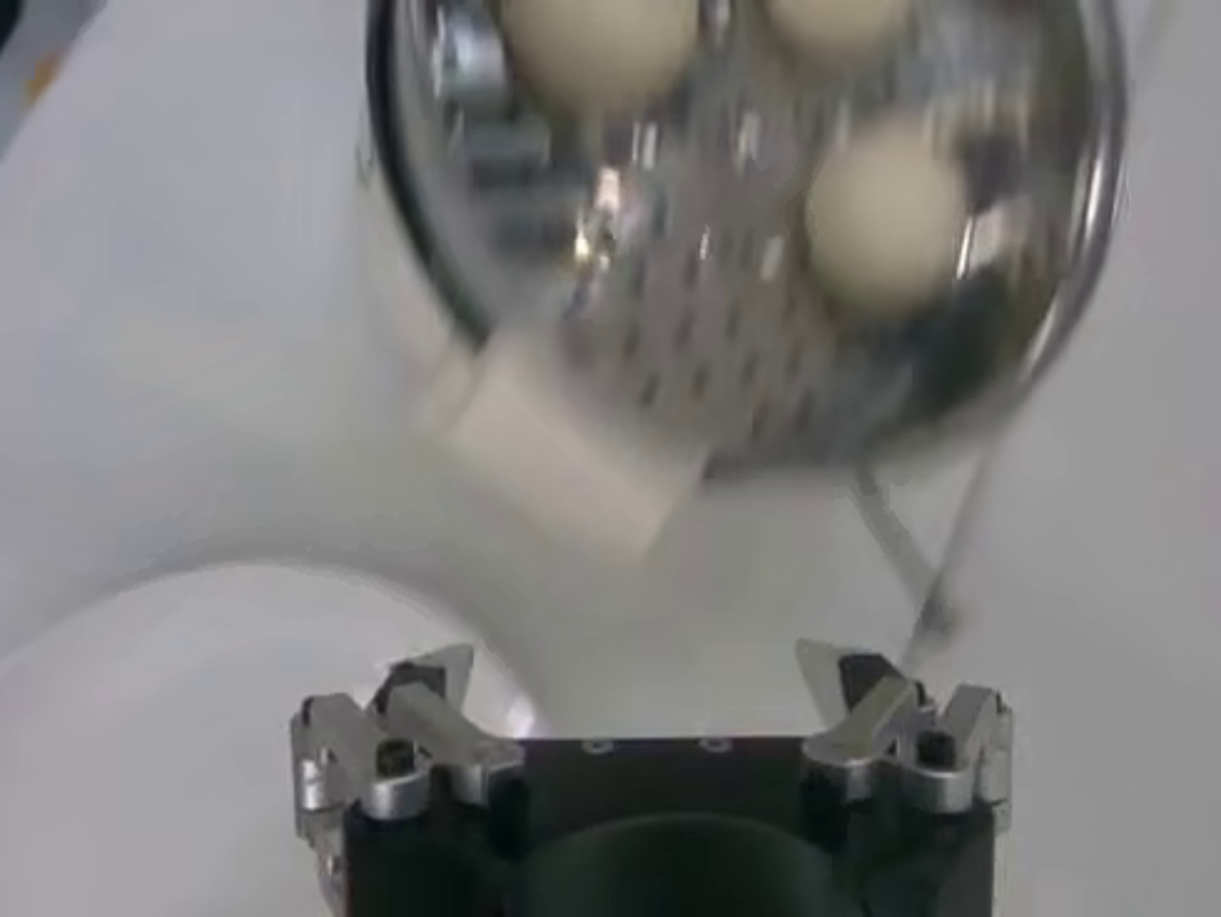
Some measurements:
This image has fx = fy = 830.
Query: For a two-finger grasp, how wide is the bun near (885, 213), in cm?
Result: Around 7.0 cm across.
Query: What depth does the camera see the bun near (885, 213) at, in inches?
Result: It's 13.1 in away.
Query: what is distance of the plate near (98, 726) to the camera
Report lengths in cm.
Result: Roughly 38.1 cm.
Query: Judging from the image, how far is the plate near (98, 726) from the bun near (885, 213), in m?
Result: 0.417 m or so.
